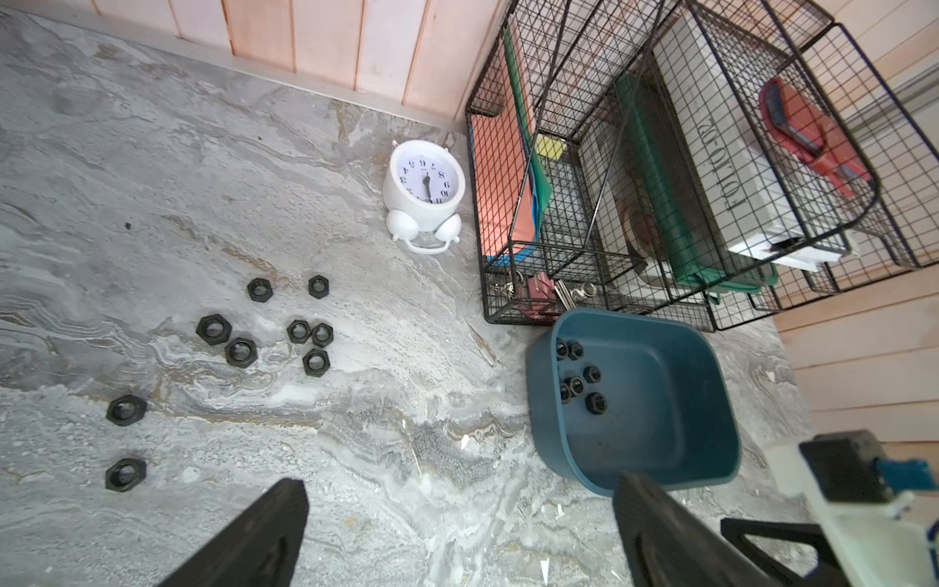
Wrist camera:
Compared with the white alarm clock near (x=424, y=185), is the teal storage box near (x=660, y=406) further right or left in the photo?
right
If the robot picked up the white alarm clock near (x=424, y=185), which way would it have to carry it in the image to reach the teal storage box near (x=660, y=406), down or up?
down
